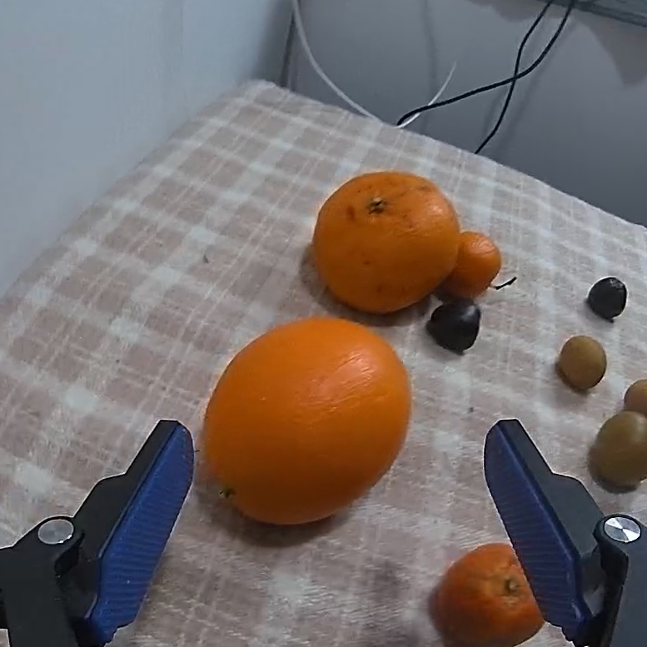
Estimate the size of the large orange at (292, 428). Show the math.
Real size ≈ 6.8 cm
Endpoints: (220, 483), (395, 352)
Size in pixels = √((395 − 220)² + (483 − 352)²) = 219 px
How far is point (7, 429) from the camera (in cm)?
16.2
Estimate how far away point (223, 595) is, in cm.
14.4
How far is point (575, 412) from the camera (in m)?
0.235
